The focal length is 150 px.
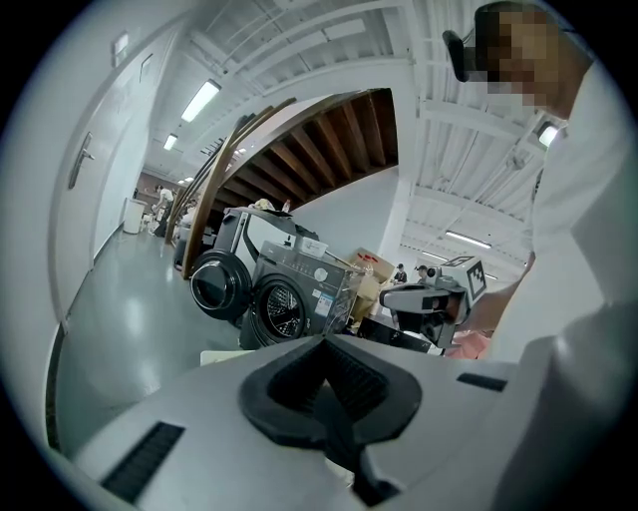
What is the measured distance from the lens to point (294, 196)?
238.9 centimetres

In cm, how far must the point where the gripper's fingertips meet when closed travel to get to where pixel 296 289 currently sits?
70.5

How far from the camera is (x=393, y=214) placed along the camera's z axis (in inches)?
82.54

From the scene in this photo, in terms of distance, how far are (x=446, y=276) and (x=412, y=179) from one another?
7.774 feet

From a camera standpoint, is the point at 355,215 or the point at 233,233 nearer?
the point at 233,233

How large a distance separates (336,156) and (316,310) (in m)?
1.85

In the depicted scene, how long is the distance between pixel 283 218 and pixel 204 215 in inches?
48.26

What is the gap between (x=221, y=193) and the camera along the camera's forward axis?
6.006 feet

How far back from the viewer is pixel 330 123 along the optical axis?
1.32 meters

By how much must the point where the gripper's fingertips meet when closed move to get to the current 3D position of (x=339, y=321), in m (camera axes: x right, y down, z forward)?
(0.112, 0.369, 0.812)

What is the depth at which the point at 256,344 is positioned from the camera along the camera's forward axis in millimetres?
901

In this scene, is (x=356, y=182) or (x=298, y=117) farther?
(x=356, y=182)

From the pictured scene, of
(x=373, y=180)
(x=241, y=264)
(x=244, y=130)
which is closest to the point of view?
(x=241, y=264)

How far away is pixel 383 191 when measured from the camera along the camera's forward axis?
6.800 ft

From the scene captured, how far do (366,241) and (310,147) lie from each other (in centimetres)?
144.7

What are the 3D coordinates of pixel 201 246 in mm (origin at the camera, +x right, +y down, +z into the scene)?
(-1730, -153, 1854)

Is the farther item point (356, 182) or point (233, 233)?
point (356, 182)

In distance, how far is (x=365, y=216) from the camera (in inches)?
85.01

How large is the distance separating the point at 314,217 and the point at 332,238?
1.631 ft

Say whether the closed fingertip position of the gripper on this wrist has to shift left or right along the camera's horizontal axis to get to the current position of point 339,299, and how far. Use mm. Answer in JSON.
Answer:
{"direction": "right", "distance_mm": 85}

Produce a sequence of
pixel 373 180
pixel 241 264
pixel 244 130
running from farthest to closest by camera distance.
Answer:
pixel 373 180 → pixel 244 130 → pixel 241 264

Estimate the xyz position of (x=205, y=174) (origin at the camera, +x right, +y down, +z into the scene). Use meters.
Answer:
(-1.876, -1.347, 1.920)

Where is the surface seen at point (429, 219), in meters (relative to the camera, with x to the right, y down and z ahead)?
(2.780, -0.963, 3.317)

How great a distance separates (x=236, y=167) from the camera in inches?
60.68

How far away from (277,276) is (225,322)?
2.950ft

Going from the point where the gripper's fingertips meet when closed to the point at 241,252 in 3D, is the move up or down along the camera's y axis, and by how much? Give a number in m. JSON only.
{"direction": "up", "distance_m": 0.092}

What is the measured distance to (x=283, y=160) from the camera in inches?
62.13
